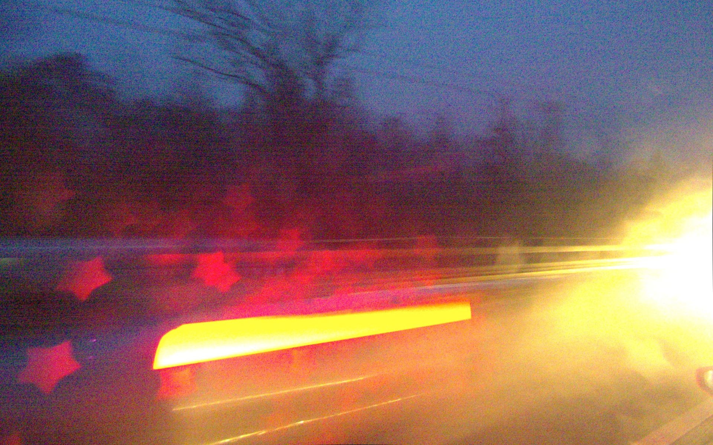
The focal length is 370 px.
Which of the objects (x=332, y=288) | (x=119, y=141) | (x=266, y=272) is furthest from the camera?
(x=119, y=141)

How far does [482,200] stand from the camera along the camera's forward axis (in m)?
38.5

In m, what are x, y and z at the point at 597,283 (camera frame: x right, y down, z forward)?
(6.24, 1.48, 9.58)

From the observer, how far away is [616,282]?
9.98 metres

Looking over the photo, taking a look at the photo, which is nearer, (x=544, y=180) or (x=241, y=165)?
(x=544, y=180)

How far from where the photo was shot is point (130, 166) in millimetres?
17293

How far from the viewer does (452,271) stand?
279 centimetres

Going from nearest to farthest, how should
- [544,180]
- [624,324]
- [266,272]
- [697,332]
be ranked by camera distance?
[266,272]
[697,332]
[624,324]
[544,180]

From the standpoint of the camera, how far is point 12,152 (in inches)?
652

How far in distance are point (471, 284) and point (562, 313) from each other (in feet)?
14.3

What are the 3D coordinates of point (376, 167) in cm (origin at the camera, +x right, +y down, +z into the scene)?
(127, -403, 2673)

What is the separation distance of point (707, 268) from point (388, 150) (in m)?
18.2

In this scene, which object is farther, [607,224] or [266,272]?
[607,224]

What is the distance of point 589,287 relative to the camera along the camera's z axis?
931 centimetres

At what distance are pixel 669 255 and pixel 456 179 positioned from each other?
113ft

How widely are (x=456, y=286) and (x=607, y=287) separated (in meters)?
8.62

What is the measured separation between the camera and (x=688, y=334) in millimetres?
5311

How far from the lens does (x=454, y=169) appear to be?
45.7 metres

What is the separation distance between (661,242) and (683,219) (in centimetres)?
90

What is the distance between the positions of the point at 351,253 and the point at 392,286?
0.37 m

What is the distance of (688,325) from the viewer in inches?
226

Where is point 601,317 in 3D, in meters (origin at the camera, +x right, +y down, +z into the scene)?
(4.12, 1.51, 6.21)
